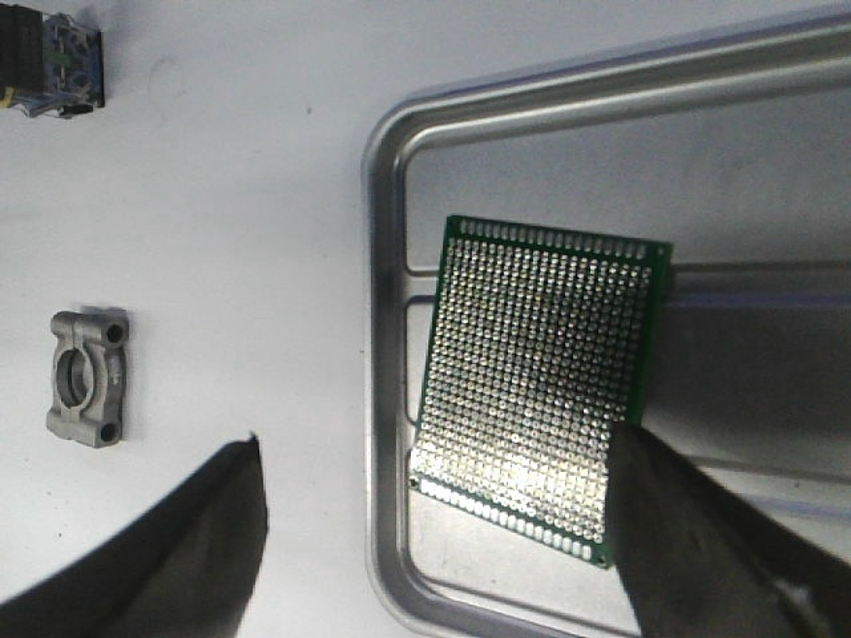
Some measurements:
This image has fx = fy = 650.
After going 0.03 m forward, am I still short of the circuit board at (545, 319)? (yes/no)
Yes
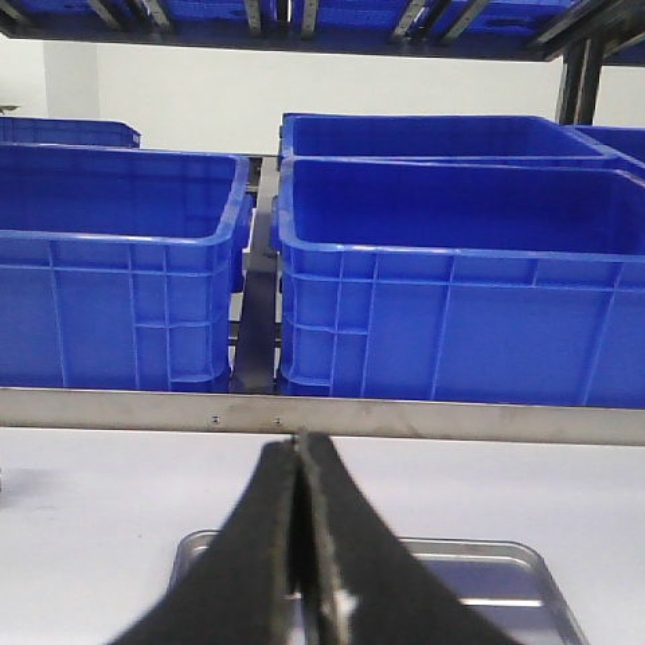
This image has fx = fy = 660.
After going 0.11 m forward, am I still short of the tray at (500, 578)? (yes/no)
Yes
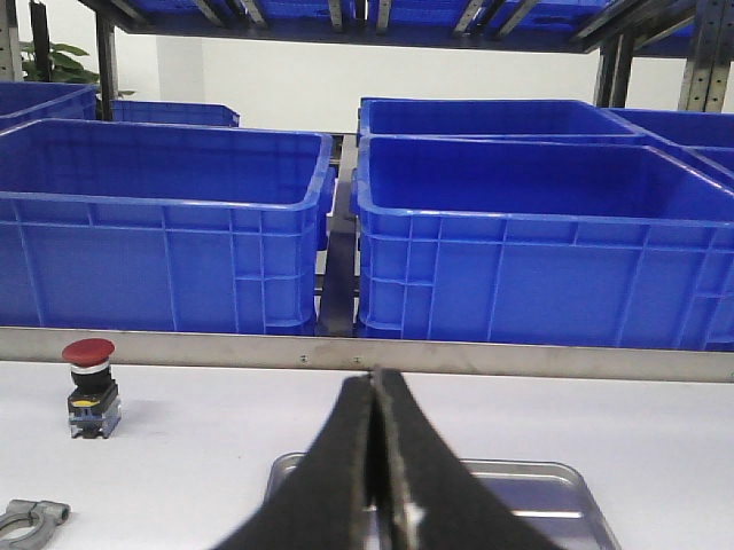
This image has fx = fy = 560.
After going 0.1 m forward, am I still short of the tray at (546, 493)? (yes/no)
Yes
